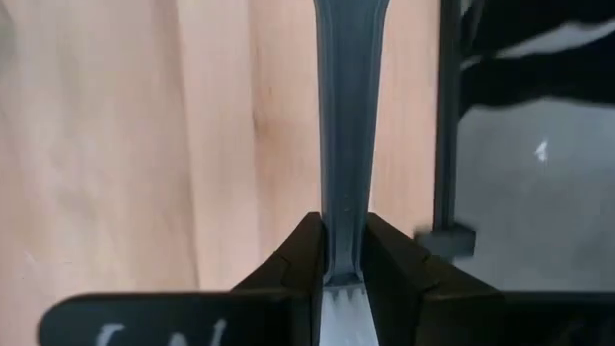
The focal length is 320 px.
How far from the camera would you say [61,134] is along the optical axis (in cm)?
20.8

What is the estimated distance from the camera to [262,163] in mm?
239

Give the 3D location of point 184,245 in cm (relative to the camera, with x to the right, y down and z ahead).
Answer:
(-8.9, 5.3, 23.6)

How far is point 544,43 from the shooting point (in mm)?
277

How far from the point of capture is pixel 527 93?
282 millimetres

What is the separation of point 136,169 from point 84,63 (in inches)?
2.86

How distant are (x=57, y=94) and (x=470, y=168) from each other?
0.313 meters

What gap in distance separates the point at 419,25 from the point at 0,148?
298mm

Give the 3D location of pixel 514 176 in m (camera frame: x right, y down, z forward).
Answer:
(0.193, 0.003, 0.295)

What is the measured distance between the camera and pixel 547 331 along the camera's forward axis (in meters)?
0.034

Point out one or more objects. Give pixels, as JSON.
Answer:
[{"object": "dark grey brush handle", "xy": [349, 111]}]

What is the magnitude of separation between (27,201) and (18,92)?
6.8cm

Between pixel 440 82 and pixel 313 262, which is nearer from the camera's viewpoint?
pixel 313 262

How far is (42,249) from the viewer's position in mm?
217

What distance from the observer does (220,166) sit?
0.233 m

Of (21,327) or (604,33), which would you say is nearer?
(21,327)

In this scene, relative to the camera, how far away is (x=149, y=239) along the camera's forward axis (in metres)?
0.230

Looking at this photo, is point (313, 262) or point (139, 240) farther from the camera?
point (139, 240)
